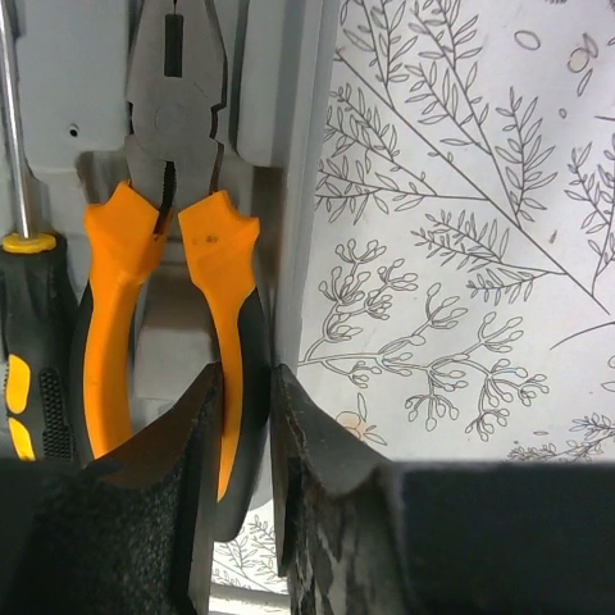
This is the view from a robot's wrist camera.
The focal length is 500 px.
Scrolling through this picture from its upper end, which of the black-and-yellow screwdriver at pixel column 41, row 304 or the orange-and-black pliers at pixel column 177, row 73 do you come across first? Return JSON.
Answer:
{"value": "the orange-and-black pliers"}
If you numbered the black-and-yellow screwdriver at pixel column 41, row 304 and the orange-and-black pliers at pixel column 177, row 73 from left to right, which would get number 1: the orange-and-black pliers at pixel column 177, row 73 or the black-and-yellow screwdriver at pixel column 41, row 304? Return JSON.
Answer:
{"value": "the black-and-yellow screwdriver"}
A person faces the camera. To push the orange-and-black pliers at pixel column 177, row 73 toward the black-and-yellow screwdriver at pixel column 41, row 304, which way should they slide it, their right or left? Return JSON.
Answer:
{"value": "right"}
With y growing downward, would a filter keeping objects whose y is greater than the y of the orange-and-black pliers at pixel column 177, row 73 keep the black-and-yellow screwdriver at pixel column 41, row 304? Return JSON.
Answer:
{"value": "yes"}
